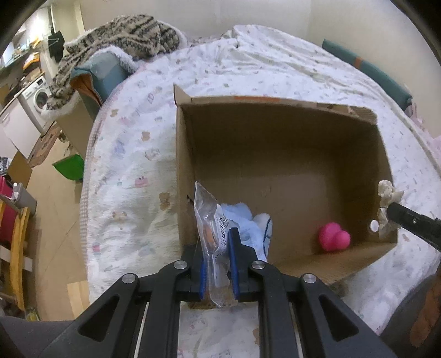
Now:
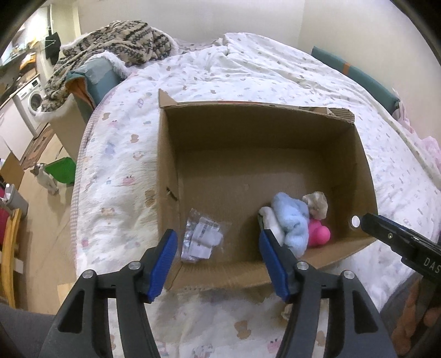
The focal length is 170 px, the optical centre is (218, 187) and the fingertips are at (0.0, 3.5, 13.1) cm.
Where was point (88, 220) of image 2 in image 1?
[99, 226]
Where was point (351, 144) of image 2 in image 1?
[373, 145]
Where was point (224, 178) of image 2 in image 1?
[244, 181]
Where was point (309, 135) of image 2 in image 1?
[331, 136]
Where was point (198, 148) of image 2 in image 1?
[215, 148]
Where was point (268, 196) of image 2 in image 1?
[288, 199]
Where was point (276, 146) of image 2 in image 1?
[296, 146]
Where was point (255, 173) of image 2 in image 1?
[274, 174]
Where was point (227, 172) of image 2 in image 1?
[247, 173]
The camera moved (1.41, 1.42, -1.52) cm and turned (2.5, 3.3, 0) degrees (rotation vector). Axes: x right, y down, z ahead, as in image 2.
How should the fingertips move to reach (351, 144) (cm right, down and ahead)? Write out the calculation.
Match in image 1: (373, 145)
Lens distortion: too large to triangulate
Estimated depth ≈ 20.3 cm
Right of the camera ≈ 21.4 cm
Down from the camera ≈ -6.9 cm
Offset = (right, down, depth) - fingertips = (21.4, -6.9, 20.3) - (0.0, 3.5, 13.1) = (21.4, -10.4, 7.2) cm
Is that point where the fingertips would close? no
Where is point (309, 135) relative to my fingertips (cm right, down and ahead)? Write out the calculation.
Match in image 1: (331, 136)
Lens distortion: too large to triangulate
Estimated depth ≈ 23.2 cm
Right of the camera ≈ 14.5 cm
Down from the camera ≈ -8.2 cm
Offset = (right, down, depth) - fingertips = (14.5, -8.2, 23.2) - (0.0, 3.5, 13.1) = (14.5, -11.7, 10.1) cm
Is that point where the fingertips would close? no
